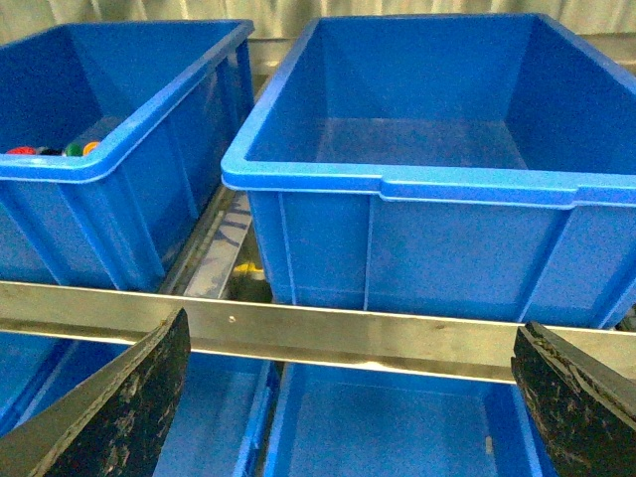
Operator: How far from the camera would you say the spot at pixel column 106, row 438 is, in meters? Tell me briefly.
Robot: The spot at pixel column 106, row 438 has a depth from the camera of 0.068 metres.
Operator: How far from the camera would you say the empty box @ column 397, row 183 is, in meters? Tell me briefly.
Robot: The empty box @ column 397, row 183 has a depth from the camera of 0.252 metres.
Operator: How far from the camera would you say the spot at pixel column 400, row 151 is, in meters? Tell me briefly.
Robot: The spot at pixel column 400, row 151 has a depth from the camera of 0.637 metres.
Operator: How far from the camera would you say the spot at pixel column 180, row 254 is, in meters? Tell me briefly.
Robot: The spot at pixel column 180, row 254 has a depth from the camera of 0.453 metres.
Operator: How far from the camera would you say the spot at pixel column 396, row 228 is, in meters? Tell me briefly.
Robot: The spot at pixel column 396, row 228 has a depth from the camera of 0.293 metres.
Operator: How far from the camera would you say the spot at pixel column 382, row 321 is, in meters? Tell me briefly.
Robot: The spot at pixel column 382, row 321 has a depth from the camera of 0.333 metres.
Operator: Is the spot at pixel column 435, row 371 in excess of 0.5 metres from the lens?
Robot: Nope
